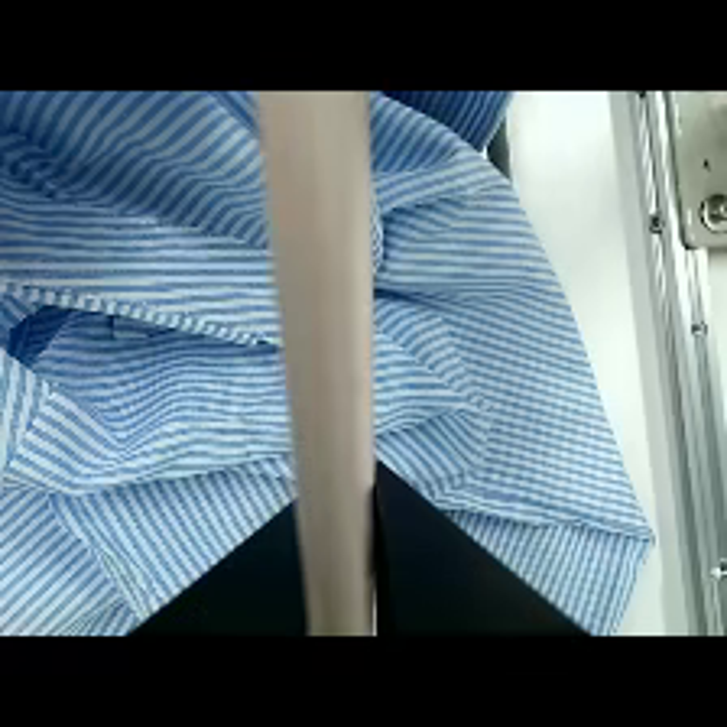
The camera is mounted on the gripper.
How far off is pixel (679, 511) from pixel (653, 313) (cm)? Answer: 9.7cm
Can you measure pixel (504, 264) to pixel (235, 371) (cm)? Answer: 11.5cm
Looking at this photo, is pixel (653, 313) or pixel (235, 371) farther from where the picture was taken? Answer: pixel (653, 313)
